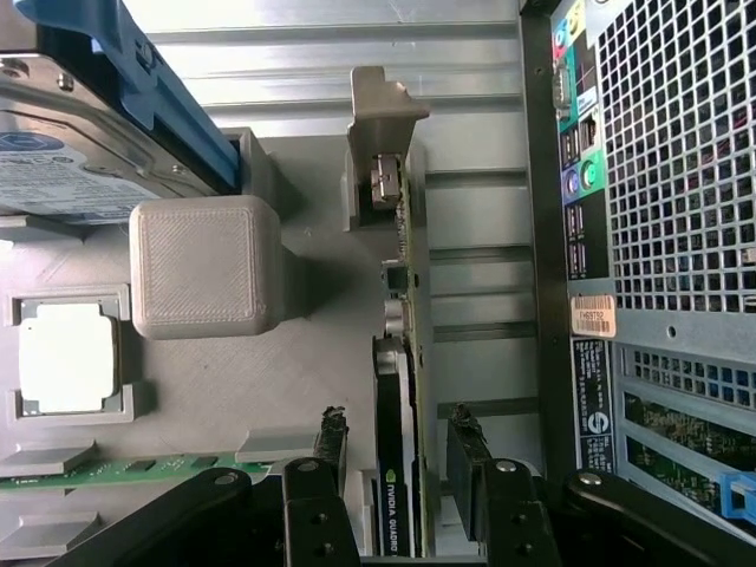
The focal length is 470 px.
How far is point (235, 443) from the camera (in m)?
0.228
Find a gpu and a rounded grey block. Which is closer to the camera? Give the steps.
Gpu: pixel (395, 365), depth ≈ 16.0 cm
Rounded grey block: pixel (206, 267), depth ≈ 9.2 cm
Comparison: 9.2 < 16.0
Answer: rounded grey block
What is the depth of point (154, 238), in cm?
9.2
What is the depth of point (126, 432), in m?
0.226
